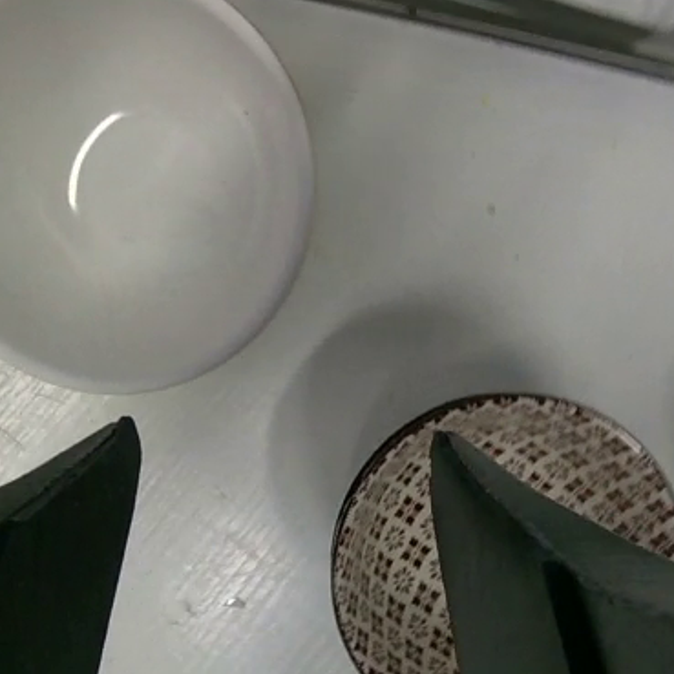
In this picture, the bowl at (108, 165) is left of the gripper or right? left
Would the bowl at (108, 165) remain out ahead of the end effector after it moves 7.7 in forward? no
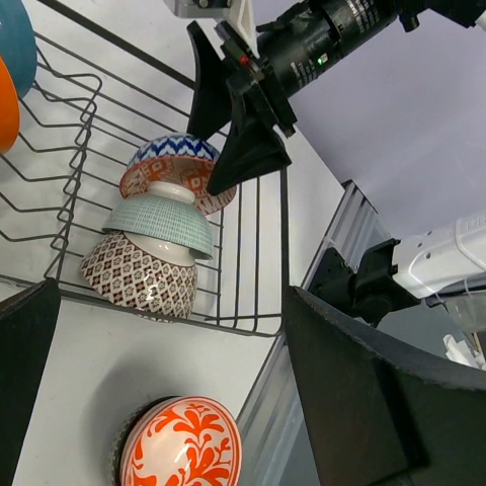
In this picture, the blue bowl at (3, 22) is left of the gripper or right? left
Would the brown-and-white patterned bowl at (141, 272) remain out ahead of the end effector after it moves 9 in forward? no
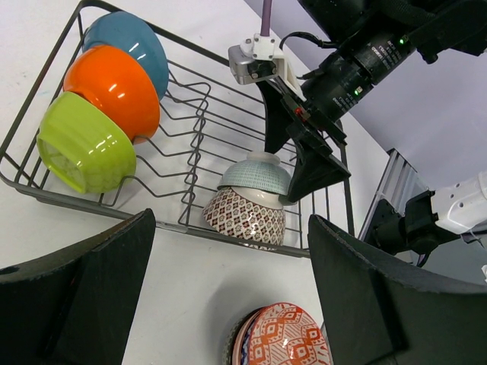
In this picture, the blue bowl at (122, 30) is left of the gripper or right? left
Would the lime green bowl at (84, 147) remain out ahead of the end effector after it moves 2 in forward? yes
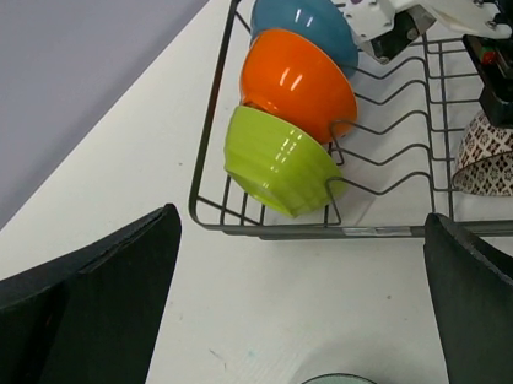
In this picture, the blue bowl at (292, 5) is left of the gripper or right? left
Would the lime green bowl at (276, 161) remain out ahead of the end effector after it moves 4 in forward? yes
